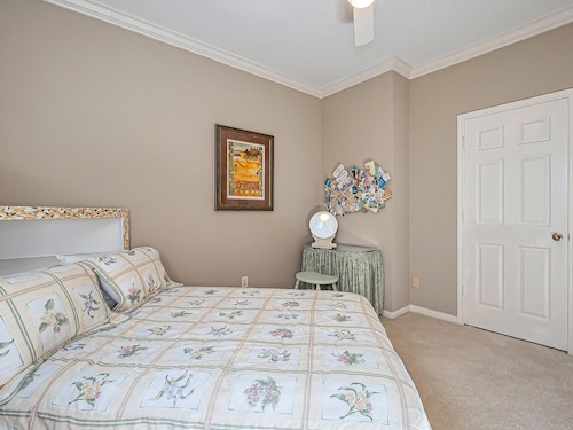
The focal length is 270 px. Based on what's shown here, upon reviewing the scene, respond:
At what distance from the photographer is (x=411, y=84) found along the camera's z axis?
3.04 meters

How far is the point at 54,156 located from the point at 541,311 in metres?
3.97

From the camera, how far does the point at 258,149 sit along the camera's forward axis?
118 inches

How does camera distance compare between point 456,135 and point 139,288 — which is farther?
point 456,135

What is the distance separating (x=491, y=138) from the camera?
8.20ft

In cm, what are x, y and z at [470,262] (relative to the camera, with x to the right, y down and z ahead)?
(183, 46, 268)

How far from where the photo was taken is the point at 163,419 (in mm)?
907

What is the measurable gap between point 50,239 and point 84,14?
1.67 metres

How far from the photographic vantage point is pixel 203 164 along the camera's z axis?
2647mm

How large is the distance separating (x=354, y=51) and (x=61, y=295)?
2960 mm

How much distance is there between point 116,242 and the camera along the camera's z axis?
215 centimetres

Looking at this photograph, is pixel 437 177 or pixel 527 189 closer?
pixel 527 189

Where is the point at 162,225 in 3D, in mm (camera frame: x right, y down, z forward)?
(-1079, 85, 2425)

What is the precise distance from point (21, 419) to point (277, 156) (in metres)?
2.74

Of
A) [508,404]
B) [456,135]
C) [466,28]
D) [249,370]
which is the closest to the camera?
[249,370]

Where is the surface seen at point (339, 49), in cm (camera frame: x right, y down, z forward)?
(53, -163, 263)

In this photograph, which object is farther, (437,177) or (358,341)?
(437,177)

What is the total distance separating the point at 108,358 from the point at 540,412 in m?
2.26

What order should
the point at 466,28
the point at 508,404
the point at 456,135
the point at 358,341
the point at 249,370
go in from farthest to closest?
the point at 456,135, the point at 466,28, the point at 508,404, the point at 358,341, the point at 249,370

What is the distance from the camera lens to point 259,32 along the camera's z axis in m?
2.39

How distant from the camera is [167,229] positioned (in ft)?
8.06

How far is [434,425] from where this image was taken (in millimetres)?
1468

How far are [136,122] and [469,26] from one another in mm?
2920
